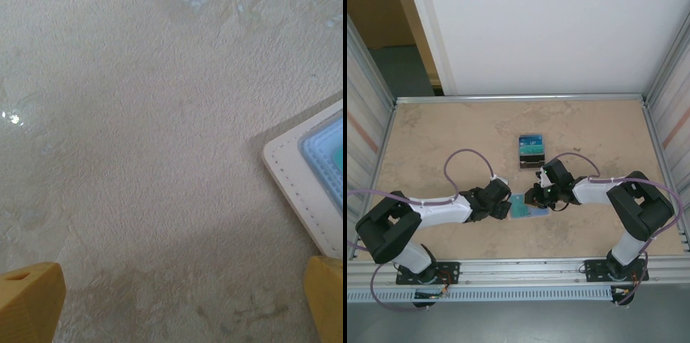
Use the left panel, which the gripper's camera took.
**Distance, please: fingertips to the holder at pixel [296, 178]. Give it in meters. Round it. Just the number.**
0.05

